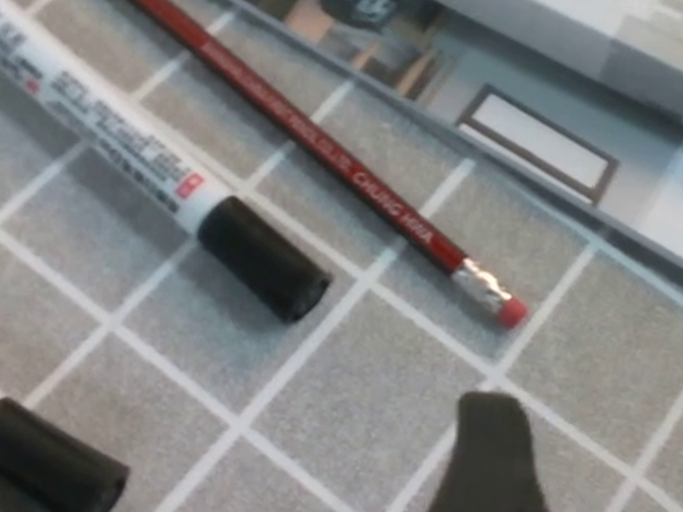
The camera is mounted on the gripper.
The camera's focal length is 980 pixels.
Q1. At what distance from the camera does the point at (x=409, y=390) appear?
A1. ~22.9 centimeters

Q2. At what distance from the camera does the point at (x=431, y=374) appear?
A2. ~23.1 centimeters

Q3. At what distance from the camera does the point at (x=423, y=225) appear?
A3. ~24.2 centimeters

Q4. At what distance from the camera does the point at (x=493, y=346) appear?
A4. ~23.5 centimeters

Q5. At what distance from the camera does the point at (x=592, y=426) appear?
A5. ~22.8 centimeters

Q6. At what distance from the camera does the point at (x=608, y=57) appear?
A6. ~25.7 centimeters

